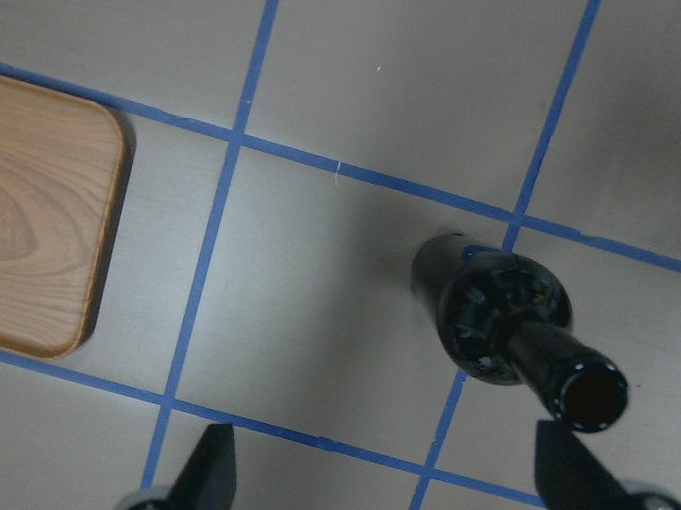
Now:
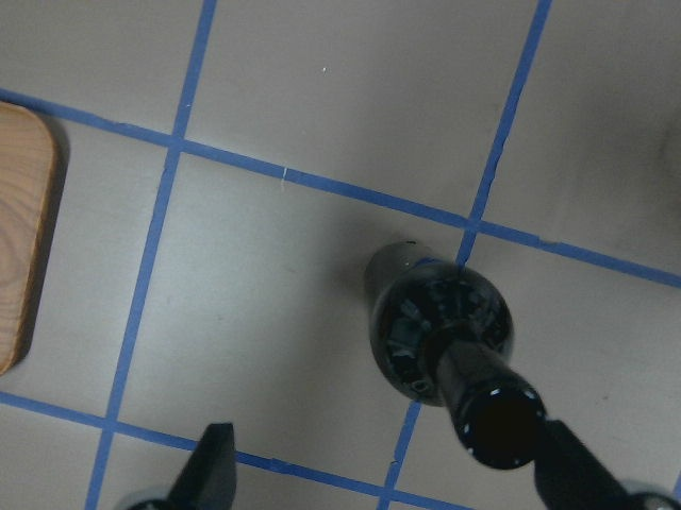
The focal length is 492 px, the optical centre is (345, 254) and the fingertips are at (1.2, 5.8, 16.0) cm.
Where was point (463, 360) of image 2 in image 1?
[541, 341]
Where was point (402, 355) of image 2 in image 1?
[471, 338]
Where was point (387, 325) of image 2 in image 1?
[455, 310]
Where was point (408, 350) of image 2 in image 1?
[475, 332]
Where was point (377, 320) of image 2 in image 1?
[445, 306]
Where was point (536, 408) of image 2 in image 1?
[617, 379]
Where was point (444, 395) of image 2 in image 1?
[523, 373]
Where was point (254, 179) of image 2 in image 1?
[309, 172]
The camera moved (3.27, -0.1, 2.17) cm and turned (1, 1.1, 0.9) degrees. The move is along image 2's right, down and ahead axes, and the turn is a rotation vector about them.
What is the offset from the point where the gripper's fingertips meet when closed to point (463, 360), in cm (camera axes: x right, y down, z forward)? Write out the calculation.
Match in image 1: (541, 341)
Lens distortion: small
Without the rotation = (541, 341) rotated by (-1, -1.1, -0.9) degrees = (532, 346)
Disparity in x = 532 - 463 = 69 px
Pixels from centre = 532 - 345 = 187 px
Depth = (focal length * move right - pixels from centre * move ahead) / disparity = (492 * 3.27 - 187 * 2.17) / 69 = (1608.84 - 405.79) / 69 = 1203.05 / 69 = 17.4 cm
Right of the camera = (x - centre x) * depth / focal length = (463 - 345) * 17.4 / 492 = 4.2 cm
Down from the camera = (y - centre y) * depth / focal length = (360 - 254) * 17.4 / 492 = 3.7 cm
From the fingertips = (right, down, depth) - fingertips = (4.2, 3.7, 17.4) - (1.2, 5.8, 16.0) = (3.0, -2.1, 1.4) cm
Is that point where the fingertips would close? no
